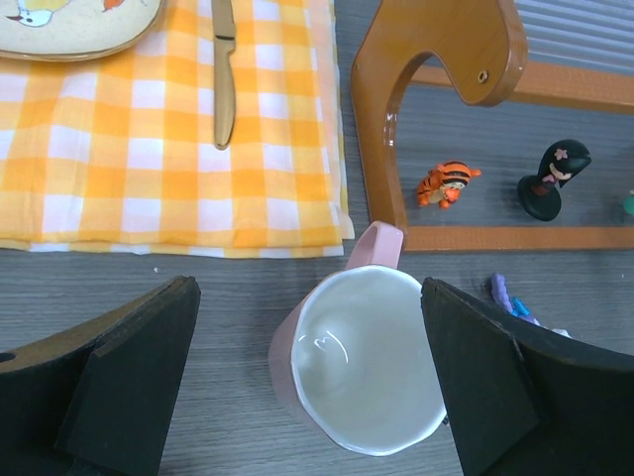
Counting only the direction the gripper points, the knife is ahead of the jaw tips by 0.204m.
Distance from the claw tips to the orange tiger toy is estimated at 0.182m.
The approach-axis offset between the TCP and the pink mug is 0.024m.
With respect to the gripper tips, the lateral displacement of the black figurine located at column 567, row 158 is 0.208m to the right.
